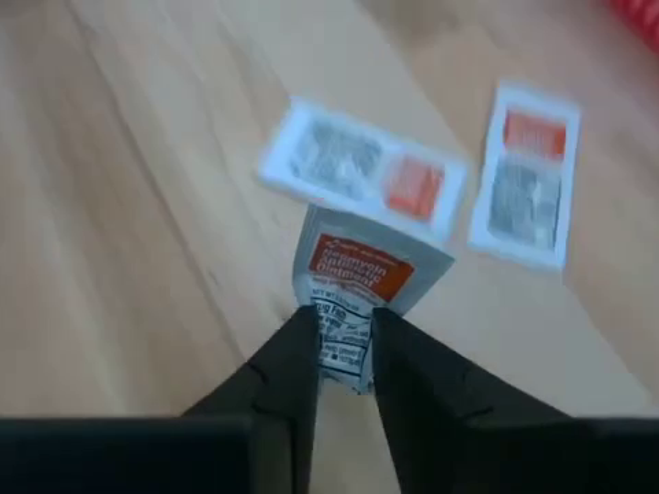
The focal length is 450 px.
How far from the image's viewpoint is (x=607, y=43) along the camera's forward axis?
0.174 metres

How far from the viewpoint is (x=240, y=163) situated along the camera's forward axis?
143 mm

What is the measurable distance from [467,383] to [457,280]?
0.234 feet

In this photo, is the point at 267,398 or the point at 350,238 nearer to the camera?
the point at 267,398

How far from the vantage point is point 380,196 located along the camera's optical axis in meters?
0.144

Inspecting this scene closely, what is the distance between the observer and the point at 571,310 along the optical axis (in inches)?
5.43

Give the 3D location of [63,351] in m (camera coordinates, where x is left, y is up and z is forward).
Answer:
(0.074, -0.029, 0.119)

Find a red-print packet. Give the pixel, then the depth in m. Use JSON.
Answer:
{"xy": [359, 280], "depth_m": 0.099}

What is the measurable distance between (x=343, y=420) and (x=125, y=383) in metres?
0.060

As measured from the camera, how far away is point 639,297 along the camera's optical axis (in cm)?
14.1

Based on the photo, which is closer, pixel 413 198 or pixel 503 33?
pixel 413 198

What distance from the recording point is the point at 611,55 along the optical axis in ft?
0.565

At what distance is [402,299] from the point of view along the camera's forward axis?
0.101 metres

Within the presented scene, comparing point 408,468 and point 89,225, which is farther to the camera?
point 89,225

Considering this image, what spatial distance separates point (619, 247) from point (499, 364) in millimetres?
57

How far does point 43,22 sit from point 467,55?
154mm

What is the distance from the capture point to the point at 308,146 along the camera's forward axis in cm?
14.7

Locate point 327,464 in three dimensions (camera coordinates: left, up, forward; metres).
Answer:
(0.001, -0.057, 0.117)
